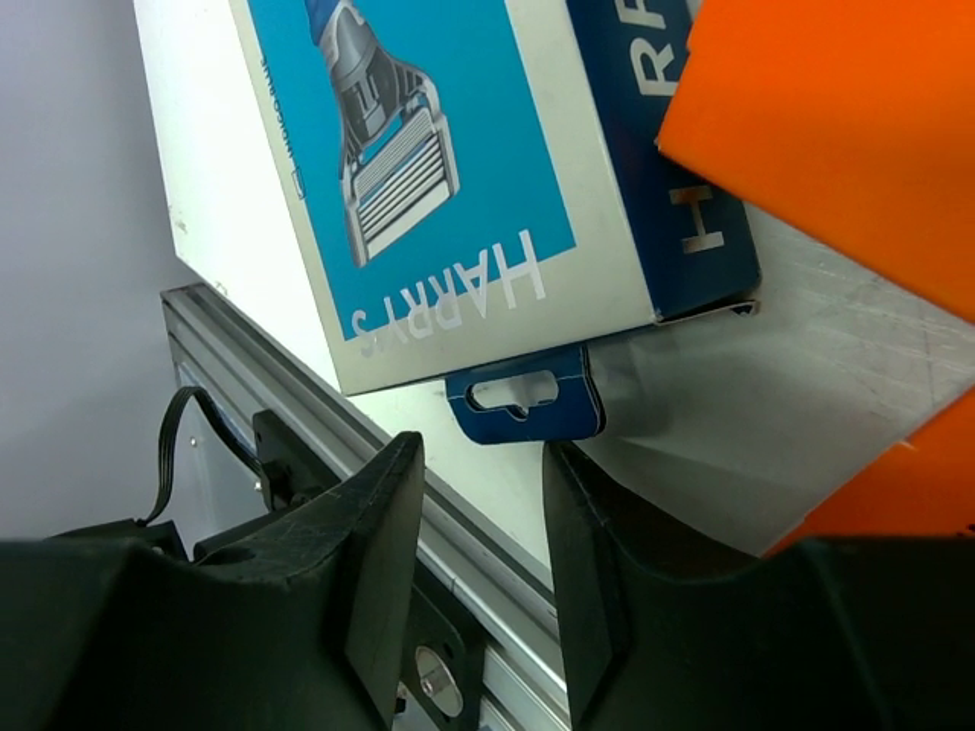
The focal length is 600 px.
Q: how far are the fingertips from the box @ (489, 209)? Tell me briefly.
Measured from the fingertips, the box @ (489, 209) is 6.1 cm away.

